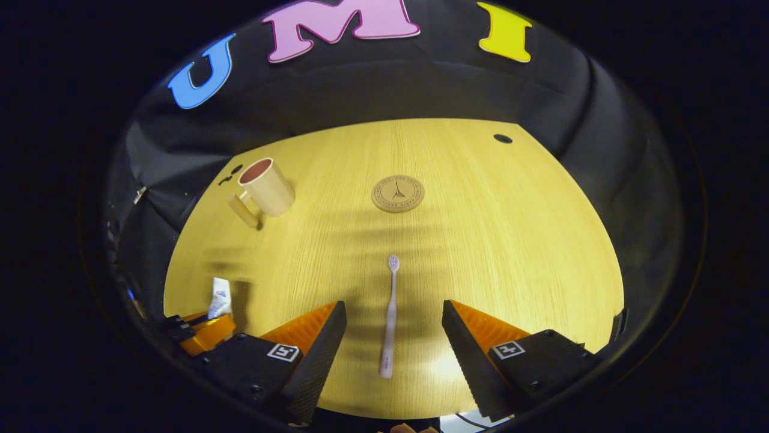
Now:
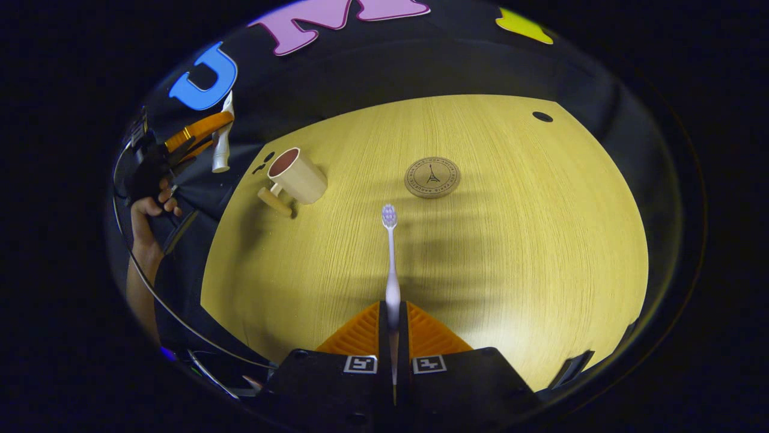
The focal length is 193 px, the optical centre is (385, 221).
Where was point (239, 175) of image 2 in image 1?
[204, 185]
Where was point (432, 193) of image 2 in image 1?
[398, 208]
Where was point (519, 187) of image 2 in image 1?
[479, 201]
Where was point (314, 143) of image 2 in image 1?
[283, 158]
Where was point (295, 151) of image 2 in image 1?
[268, 161]
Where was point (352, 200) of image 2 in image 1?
[320, 213]
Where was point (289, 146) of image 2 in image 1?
[259, 158]
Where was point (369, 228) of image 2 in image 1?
[337, 240]
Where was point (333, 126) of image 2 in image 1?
[303, 143]
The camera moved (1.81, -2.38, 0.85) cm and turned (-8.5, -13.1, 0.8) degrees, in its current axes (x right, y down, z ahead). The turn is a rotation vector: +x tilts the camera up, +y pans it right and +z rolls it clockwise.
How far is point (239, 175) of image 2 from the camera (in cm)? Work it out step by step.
In image 1: (204, 185)
Lens distortion: too large to triangulate
Depth ≈ 71.7 cm
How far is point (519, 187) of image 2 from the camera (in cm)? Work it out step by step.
In image 1: (479, 201)
Lens distortion: too large to triangulate
Depth ≈ 24.7 cm
